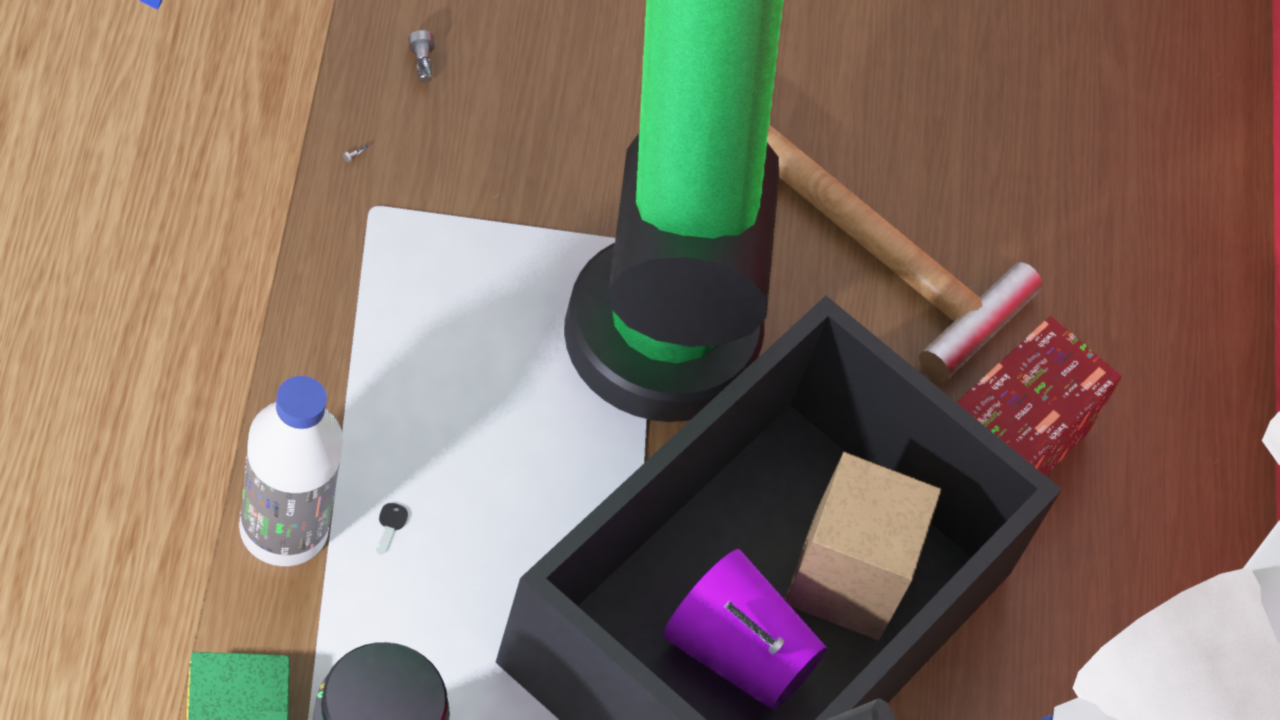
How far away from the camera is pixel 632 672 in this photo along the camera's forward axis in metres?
1.731

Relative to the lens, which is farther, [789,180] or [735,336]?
[789,180]

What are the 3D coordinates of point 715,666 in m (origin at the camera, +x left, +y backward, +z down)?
(-0.048, -1.833, 0.195)

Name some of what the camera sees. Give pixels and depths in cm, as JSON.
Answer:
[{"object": "box", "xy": [862, 546], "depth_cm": 183.5}, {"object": "key", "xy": [390, 523], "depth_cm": 188.8}]

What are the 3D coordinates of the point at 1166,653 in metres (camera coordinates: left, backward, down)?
(-0.232, -1.273, 0.129)

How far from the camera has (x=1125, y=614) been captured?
1952 millimetres

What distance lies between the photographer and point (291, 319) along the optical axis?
6.438ft

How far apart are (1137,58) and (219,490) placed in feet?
3.414

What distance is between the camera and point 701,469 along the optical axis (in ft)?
6.228

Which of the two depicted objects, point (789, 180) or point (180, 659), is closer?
point (789, 180)

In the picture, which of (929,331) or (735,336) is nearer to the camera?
(735,336)

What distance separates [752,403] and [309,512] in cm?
29.9

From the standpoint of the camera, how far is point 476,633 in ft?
6.104

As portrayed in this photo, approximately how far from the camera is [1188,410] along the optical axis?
6.720 ft

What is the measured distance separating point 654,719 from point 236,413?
3.863 feet

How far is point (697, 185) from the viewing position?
1.777 metres

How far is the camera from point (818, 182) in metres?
2.067

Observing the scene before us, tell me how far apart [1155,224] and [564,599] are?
62.2 cm
